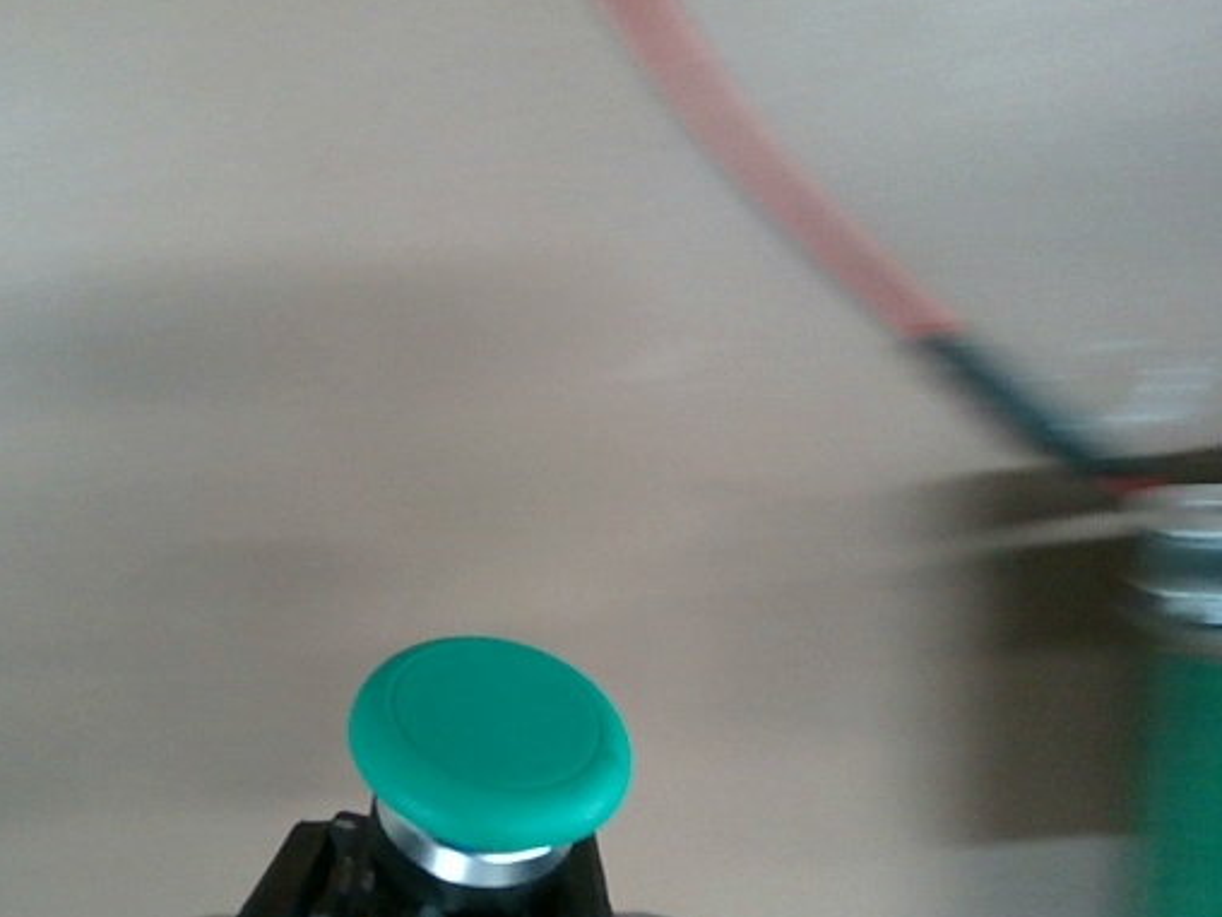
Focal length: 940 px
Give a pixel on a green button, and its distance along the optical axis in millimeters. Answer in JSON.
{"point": [487, 740], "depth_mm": 125}
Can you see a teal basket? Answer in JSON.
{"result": false}
